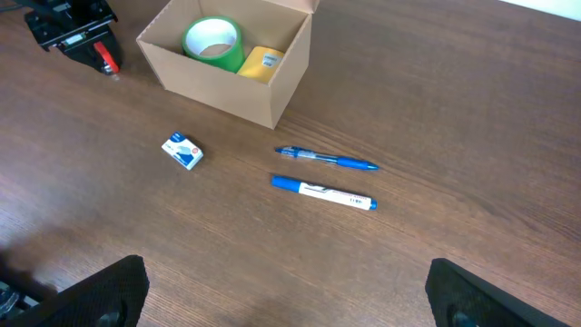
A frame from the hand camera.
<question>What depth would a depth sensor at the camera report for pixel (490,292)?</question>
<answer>70 mm</answer>
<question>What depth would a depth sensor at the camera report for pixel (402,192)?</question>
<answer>397 mm</answer>
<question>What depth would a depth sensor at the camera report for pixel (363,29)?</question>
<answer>519 mm</answer>
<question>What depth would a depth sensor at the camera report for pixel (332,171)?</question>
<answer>410 mm</answer>
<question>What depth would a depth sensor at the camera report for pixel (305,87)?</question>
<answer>470 mm</answer>
